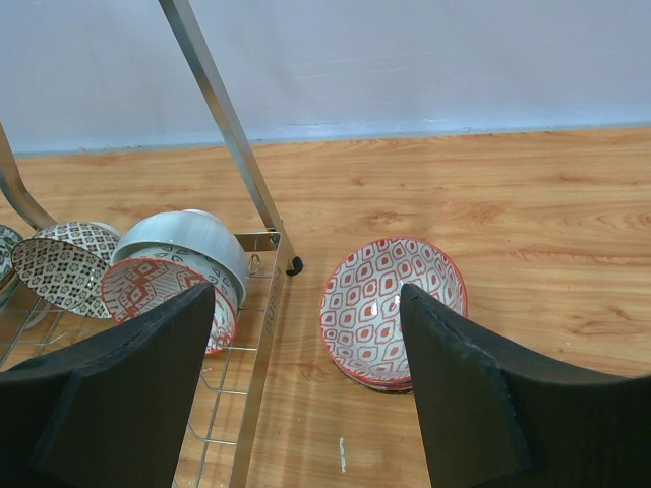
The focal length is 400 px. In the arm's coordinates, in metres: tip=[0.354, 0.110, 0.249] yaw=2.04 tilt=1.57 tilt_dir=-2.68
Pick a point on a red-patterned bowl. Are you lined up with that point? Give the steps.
Red-patterned bowl: at (360, 300)
Spot straight below the gripper: (367, 447)
Offset right in the picture ≈ 0.007 m
Offset up in the picture ≈ 0.109 m
Picture right, in the arm's axes = (cos(yaw), sin(yaw)) = (cos(2.04), sin(2.04)) = (-0.452, 0.892)
Picture up, in the arm's axes = (-sin(yaw), cos(yaw)) = (-0.892, -0.452)
Move = offset right × picture right + offset up × picture up = 0.007 × (-0.452, 0.892) + 0.109 × (-0.892, -0.452) = (-0.100, -0.043) m
Target = tip + move = (0.354, 0.110) + (-0.100, -0.043) = (0.254, 0.067) m
Distance to move = √((-0.100)² + (-0.043)²) = 0.109 m
Lined up (within 0.02 m)? 0.109 ≥ 0.02, so no
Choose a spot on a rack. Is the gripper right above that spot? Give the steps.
Rack: at (220, 432)
Spot straight below the gripper: (367, 447)
Offset right in the picture ≈ -0.131 m
Offset up in the picture ≈ 0.017 m
Picture right, in the arm's axes = (cos(yaw), sin(yaw)) = (cos(2.04), sin(2.04)) = (-0.452, 0.892)
Picture up, in the arm's axes = (-sin(yaw), cos(yaw)) = (-0.892, -0.452)
Move = offset right × picture right + offset up × picture up = -0.131 × (-0.452, 0.892) + 0.017 × (-0.892, -0.452) = (0.044, -0.125) m
Target = tip + move = (0.354, 0.110) + (0.044, -0.125) = (0.398, -0.015) m
Distance to move = √(0.044² + (-0.125)²) = 0.133 m
Lined up (within 0.02 m)? 0.133 ≥ 0.02, so no
